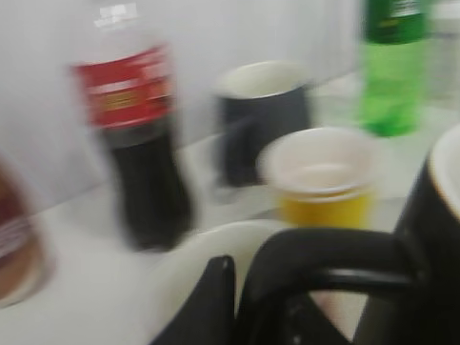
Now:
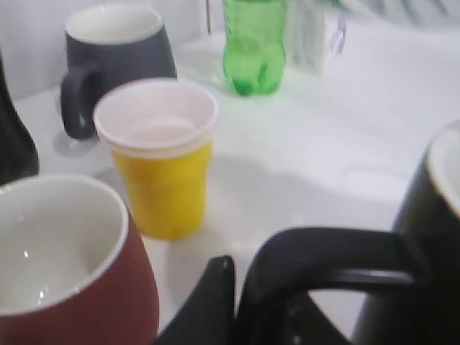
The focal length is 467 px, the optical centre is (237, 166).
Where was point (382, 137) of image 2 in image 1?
out of view
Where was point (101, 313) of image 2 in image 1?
out of view
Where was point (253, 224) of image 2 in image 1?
hidden
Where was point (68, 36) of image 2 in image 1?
[221, 93]
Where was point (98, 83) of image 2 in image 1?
[249, 134]
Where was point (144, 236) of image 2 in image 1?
hidden
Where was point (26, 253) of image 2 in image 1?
hidden
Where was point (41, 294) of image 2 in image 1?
hidden
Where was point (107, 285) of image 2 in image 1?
hidden
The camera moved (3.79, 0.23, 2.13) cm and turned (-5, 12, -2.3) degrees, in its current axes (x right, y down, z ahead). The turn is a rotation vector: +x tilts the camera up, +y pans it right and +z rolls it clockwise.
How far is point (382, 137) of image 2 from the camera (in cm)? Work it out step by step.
Match in image 1: out of view, so can't triangulate
Depth ≈ 39.4 cm
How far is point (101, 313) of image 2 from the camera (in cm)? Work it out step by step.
Match in image 1: out of view, so can't triangulate
Depth ≈ 18.8 cm
